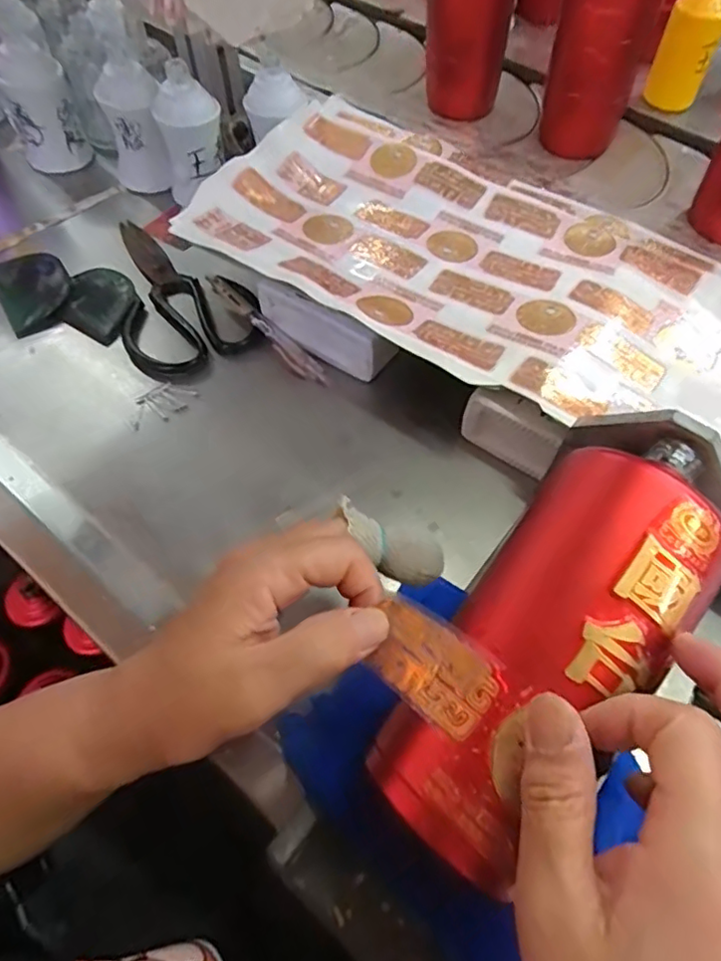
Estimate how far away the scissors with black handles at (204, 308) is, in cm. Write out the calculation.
Edges: (147, 231), (148, 376)
Physical size ≈ 12.0 cm
Size in the image = sqrt((148 - 147)^2 + (376 - 231)^2) = 145 px
Focal length ≈ 590 px
Distance = focal length * physical size / size in the image = 590 * 12.0 / 145 = 48.8 cm
